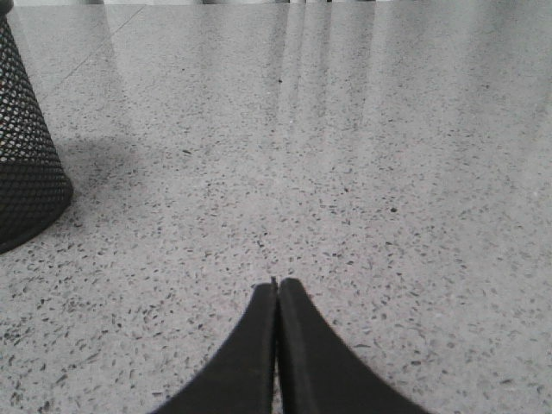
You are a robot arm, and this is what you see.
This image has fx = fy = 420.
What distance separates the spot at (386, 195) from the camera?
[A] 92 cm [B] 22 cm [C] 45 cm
B

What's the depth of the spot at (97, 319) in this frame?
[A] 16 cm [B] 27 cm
A

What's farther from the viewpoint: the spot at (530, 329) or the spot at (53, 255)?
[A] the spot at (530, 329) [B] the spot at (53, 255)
B

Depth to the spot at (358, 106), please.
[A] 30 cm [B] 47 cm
A

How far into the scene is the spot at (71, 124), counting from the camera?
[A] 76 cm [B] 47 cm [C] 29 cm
C

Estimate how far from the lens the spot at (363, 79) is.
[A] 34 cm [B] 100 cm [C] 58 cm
A

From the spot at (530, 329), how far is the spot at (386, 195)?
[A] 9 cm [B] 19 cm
A

